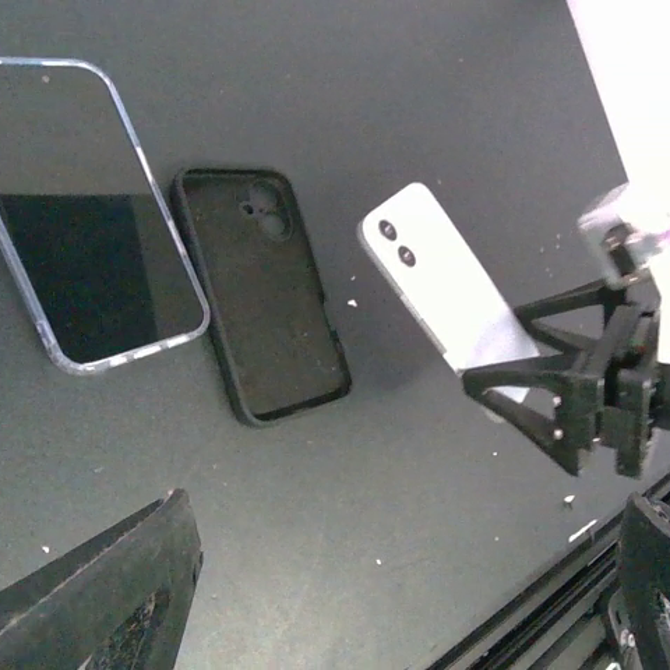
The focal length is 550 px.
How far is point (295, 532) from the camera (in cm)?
29.7
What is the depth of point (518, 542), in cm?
40.8
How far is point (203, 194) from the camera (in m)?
0.311
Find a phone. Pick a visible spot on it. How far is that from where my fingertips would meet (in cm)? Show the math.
Where the fingertips would meet: at (407, 529), depth ≈ 9.6 cm
Phone: at (76, 212), depth ≈ 25.7 cm
Ahead = object depth − fingertip depth = 25.7 − 9.6 = 16.1 cm
Right of the fingertips ≈ -15.6 cm
Down from the fingertips ≈ -9.3 cm
Distance = √(ahead² + right² + down²) = √(16.1² + (-15.6)² + (-9.3)²) = 24.3 cm
